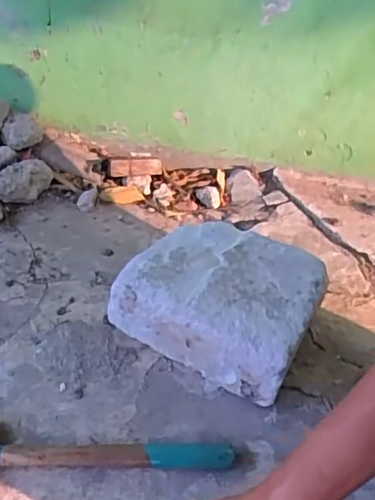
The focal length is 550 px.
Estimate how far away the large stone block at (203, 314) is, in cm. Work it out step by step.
Edges: (122, 268), (297, 351)
Actual size ≈ 24.3 cm
Apparent size = √((297 − 122)² + (351 − 268)²) = 194 px
Distance from the camera = focal length × actual size ÷ apparent size = 550 × 24.3 ÷ 194 = 68.9 cm
